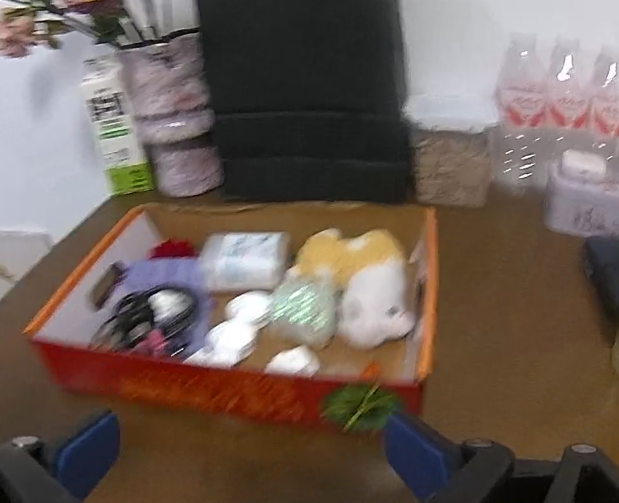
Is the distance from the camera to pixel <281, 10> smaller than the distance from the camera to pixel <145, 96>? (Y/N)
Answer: Y.
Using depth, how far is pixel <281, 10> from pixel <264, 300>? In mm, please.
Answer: Approximately 342 mm.
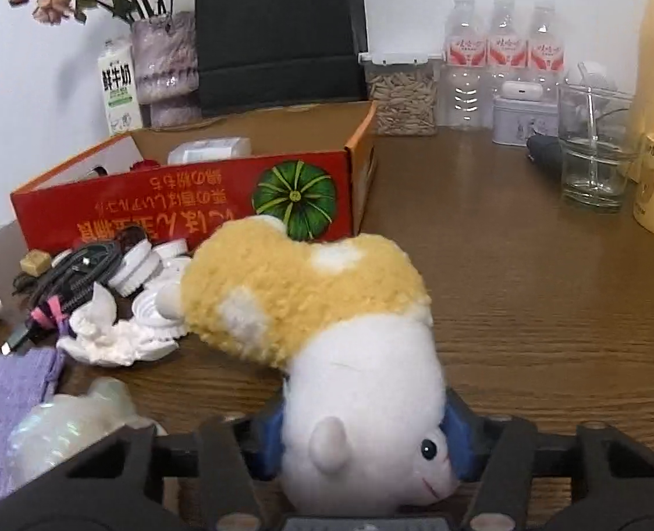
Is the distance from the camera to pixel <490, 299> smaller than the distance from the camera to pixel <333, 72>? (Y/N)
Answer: Y.
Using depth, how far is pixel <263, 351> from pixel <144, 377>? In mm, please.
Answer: Approximately 97 mm.
